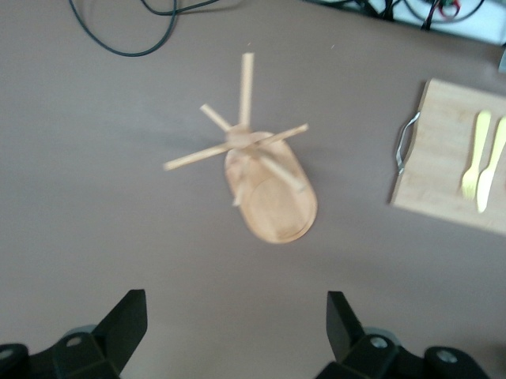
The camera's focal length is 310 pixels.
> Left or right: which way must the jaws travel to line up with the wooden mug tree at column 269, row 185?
My answer: right.
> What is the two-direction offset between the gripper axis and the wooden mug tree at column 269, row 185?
Shift 37 millimeters to the right and 40 millimeters up.
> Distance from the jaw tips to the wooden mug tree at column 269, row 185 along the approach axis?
About 420 millimeters along the axis.
